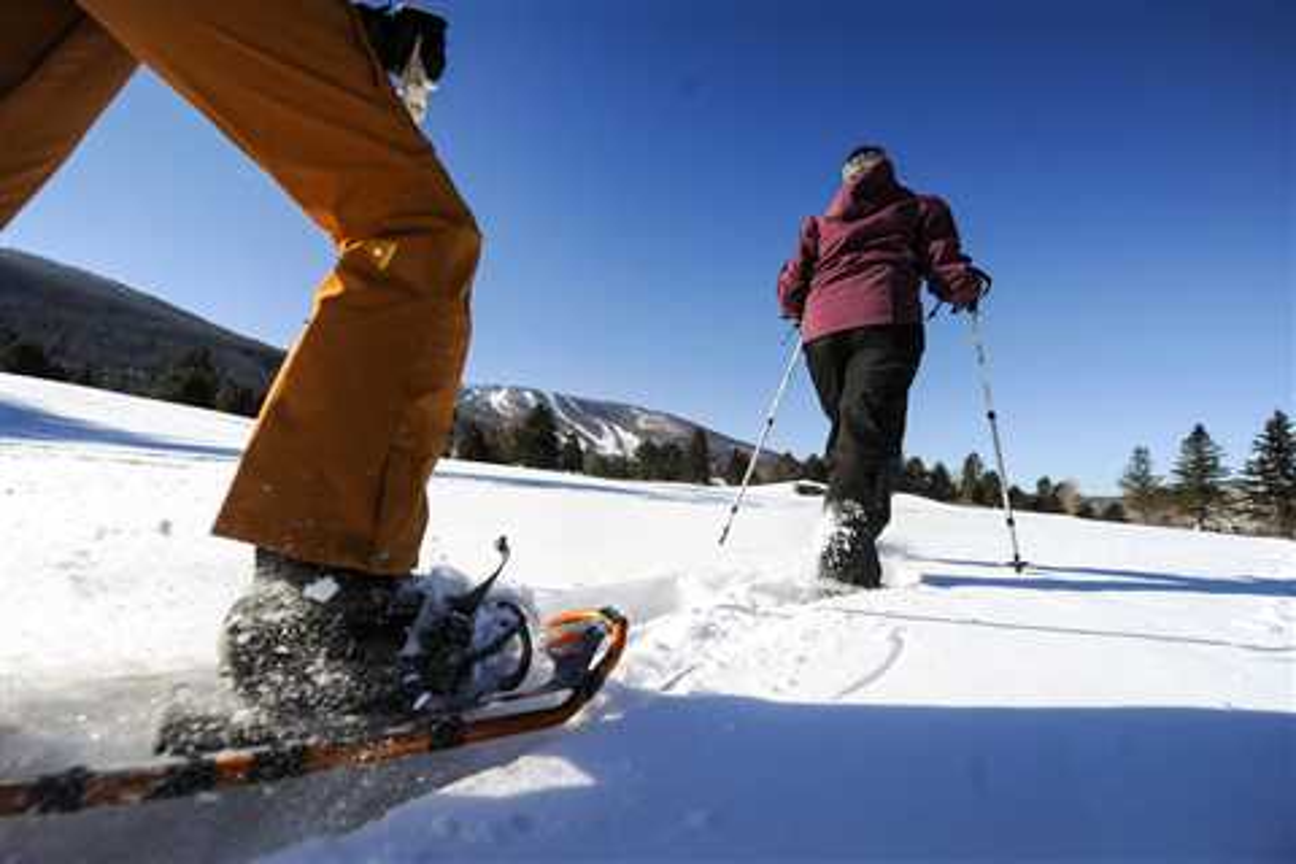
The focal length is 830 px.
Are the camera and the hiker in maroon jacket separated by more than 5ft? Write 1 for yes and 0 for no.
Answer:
1
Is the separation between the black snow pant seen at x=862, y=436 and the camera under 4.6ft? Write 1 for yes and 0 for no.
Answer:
0
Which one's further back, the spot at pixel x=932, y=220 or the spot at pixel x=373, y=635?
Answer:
spot at pixel x=932, y=220
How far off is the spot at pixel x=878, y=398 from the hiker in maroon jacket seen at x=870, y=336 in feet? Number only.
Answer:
0.8
